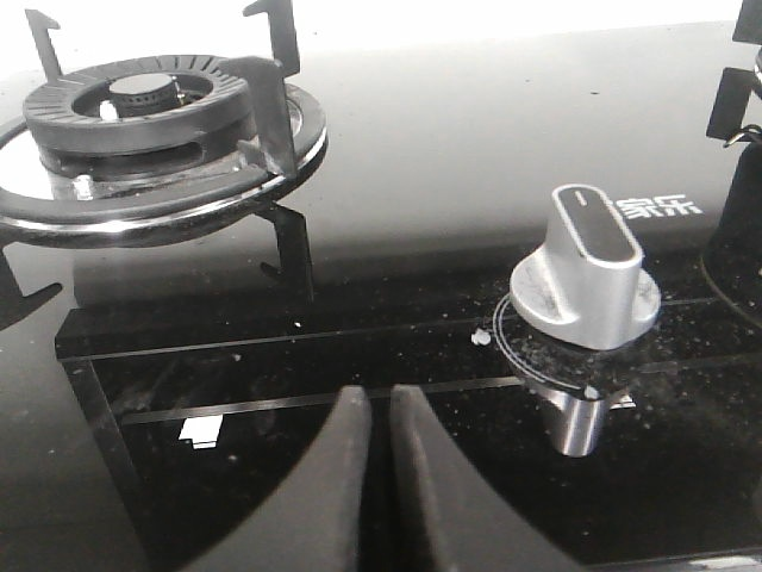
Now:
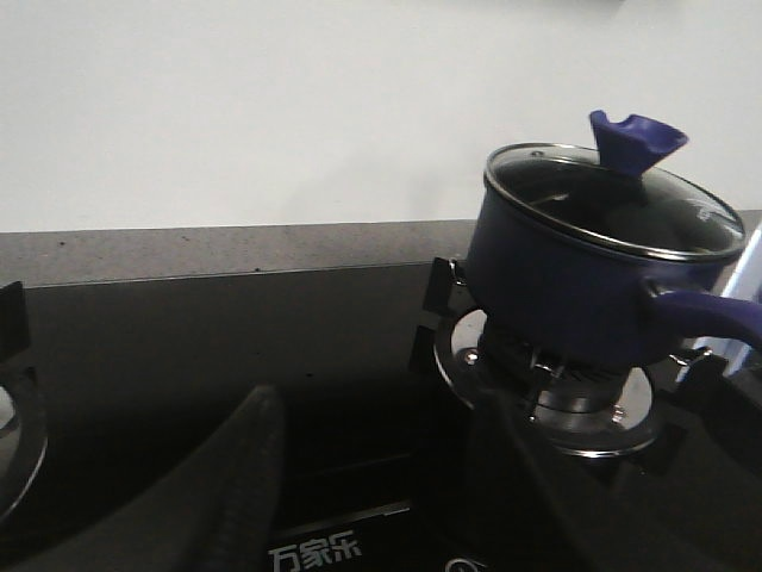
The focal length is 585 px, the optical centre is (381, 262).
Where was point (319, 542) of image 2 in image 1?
[642, 201]
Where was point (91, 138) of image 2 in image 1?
out of view
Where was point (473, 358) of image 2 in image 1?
out of view
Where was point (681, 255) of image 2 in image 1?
out of view
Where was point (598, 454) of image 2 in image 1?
out of view
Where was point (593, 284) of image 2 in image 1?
out of view
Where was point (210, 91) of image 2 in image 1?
out of view
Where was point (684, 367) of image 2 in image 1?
out of view
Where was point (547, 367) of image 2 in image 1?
out of view
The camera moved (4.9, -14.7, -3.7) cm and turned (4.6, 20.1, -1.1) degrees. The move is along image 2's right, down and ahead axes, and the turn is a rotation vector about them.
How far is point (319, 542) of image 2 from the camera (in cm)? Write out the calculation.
In image 1: (642, 201)
Lens distortion: small
With the camera's turn undone = (642, 201) rotated by (-4.6, -20.1, 1.1) degrees = (421, 254)
Parallax in y = 254 − 542 = -288 px
Pixels from centre = 254 − 262 = -8 px
Depth = (focal length × move down − pixels from centre × move ahead) ÷ parallax = (585 × (-14.7) − (-8) × (-3.7)) ÷ (-288) = (-8599.5 − 29.6) ÷ (-288) = -8629.1 ÷ (-288) = 30.0 cm
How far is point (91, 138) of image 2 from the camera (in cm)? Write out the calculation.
In image 1: out of view, so can't triangulate
Estimated depth ≈ 48.8 cm
